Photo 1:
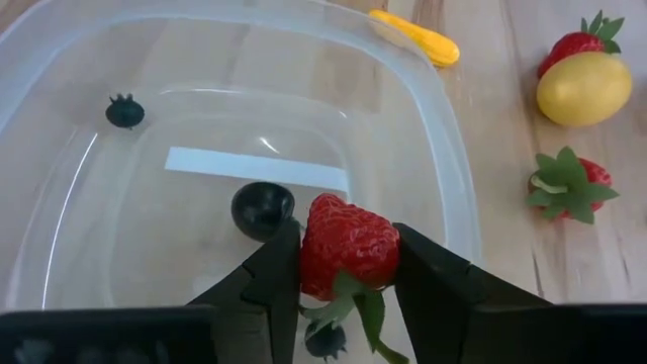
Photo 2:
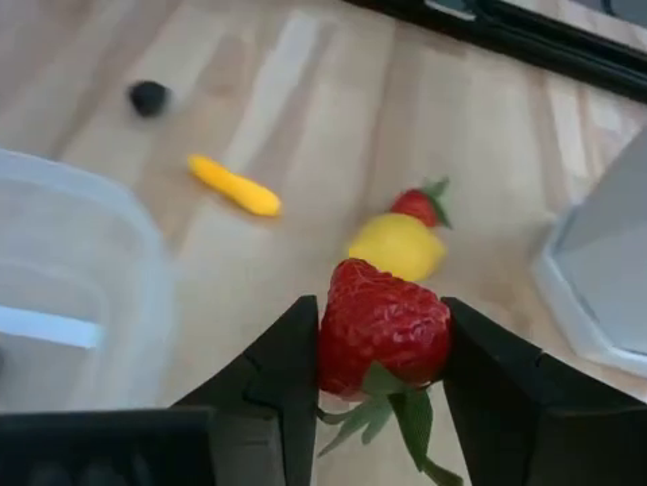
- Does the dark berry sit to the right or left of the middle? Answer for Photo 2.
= left
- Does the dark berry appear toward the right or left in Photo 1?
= left
